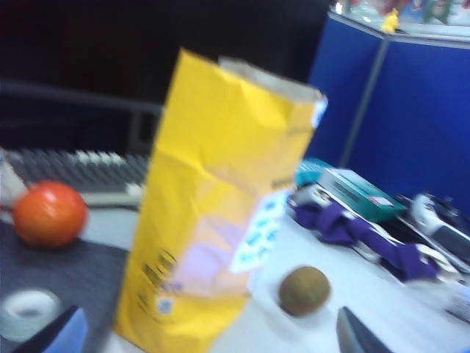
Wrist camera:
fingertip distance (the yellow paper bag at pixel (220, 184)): 164 mm
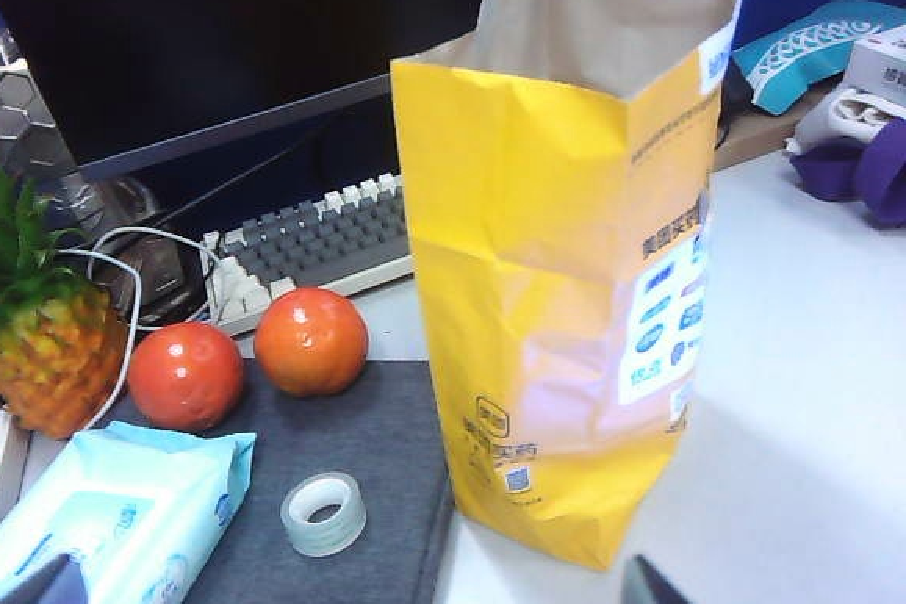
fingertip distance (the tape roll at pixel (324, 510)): 342 mm
